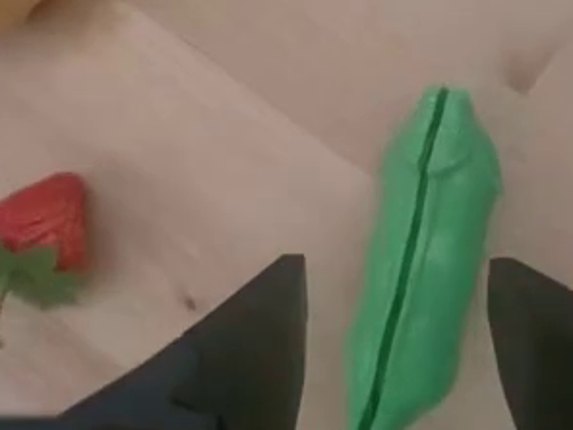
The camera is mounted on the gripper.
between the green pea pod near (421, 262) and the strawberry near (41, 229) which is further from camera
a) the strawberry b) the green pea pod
a

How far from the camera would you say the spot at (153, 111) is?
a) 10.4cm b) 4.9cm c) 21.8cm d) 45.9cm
c

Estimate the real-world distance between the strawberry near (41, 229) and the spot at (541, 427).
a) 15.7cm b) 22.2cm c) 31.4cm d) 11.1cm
a

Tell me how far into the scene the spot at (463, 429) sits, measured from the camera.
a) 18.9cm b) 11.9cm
a

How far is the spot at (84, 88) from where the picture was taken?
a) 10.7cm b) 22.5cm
b

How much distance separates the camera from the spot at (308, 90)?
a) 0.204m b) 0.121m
a

